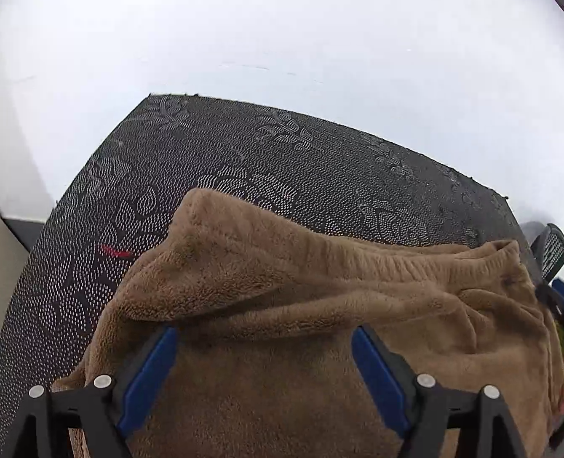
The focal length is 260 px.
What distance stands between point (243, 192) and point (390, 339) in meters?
0.173

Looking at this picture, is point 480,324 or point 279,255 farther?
point 480,324

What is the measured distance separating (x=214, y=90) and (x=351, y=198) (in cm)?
26.0

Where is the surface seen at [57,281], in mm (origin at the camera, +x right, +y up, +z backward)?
(-166, -34, -135)

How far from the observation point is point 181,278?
0.116 m

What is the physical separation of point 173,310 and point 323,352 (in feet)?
0.272

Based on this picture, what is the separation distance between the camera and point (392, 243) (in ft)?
0.802

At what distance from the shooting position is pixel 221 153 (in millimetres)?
264

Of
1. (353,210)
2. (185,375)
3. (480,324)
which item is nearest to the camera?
(185,375)

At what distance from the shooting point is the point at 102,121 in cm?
36.3

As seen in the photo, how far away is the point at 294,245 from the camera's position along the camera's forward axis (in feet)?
0.453

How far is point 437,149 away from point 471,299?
32.2 centimetres

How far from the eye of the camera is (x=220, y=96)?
1.161 ft

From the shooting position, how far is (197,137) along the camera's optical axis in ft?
0.903

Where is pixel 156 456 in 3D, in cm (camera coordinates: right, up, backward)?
(-5.7, -10.4, -7.4)

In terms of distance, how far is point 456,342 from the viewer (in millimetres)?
159

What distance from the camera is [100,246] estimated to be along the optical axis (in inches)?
6.44

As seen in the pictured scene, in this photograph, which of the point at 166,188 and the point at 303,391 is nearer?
the point at 303,391

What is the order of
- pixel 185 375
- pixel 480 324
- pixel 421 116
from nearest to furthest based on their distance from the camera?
pixel 185 375 → pixel 480 324 → pixel 421 116

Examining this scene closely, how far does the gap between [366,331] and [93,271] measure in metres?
0.181

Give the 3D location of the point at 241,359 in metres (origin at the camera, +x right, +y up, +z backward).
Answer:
(-0.020, -0.066, -0.119)

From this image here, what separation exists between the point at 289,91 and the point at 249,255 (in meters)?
0.314

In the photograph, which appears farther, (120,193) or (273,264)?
(120,193)
